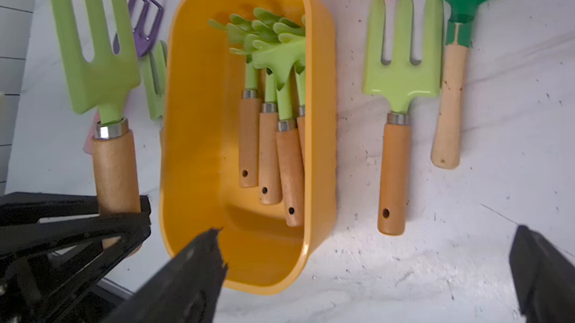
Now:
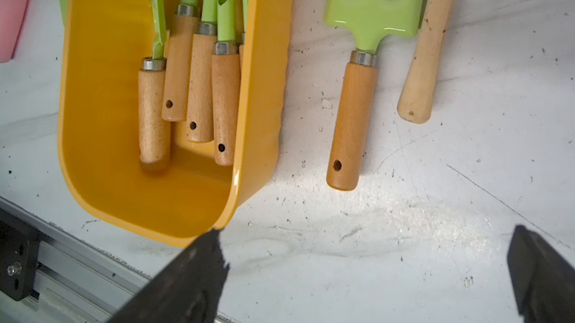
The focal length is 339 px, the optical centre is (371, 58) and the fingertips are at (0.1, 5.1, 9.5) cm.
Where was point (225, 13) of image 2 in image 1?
[283, 97]
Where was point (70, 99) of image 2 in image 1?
[167, 176]
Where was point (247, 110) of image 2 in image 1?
[311, 172]
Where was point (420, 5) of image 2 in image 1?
[439, 70]
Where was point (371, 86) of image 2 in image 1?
[407, 141]
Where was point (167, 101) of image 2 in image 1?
[243, 171]
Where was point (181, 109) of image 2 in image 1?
[254, 177]
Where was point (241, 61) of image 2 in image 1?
[300, 133]
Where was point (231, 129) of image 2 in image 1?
[299, 193]
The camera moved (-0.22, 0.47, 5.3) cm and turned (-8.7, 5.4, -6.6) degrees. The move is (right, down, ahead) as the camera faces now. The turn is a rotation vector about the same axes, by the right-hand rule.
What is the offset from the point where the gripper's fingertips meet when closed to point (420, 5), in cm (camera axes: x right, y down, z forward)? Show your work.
Same point in image 1: (439, 70)
Lens distortion: small, but non-square pixels can throw off triangulation
Depth by eye ≈ 22.6 cm
Right of the camera ≈ 3.3 cm
Down from the camera ≈ -3.3 cm
From the fingertips = (right, down, depth) - fingertips = (3.3, -3.3, 22.6) - (0.1, 5.1, 9.5) = (3.2, -8.4, 13.1) cm
Would the fingertips close on that exact spot? no
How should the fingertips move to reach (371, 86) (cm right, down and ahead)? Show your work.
Same point in image 1: (407, 141)
Lens distortion: small
With the camera's turn undone = (407, 141) rotated by (8.7, -5.4, 6.6) degrees = (368, 89)
Shift in x = 368 - 371 = -3 px, too small to triangulate
Depth by eye ≈ 22.9 cm
Right of the camera = (x - centre x) * depth / focal length = (371 - 371) * 22.9 / 339 = 0.0 cm
Down from the camera = (y - centre y) * depth / focal length = (86 - 58) * 22.9 / 339 = 1.9 cm
From the fingertips = (right, down, depth) - fingertips = (0.0, 1.9, 22.9) - (0.1, 5.1, 9.5) = (-0.1, -3.2, 13.4) cm
Would the fingertips close on that exact spot? no
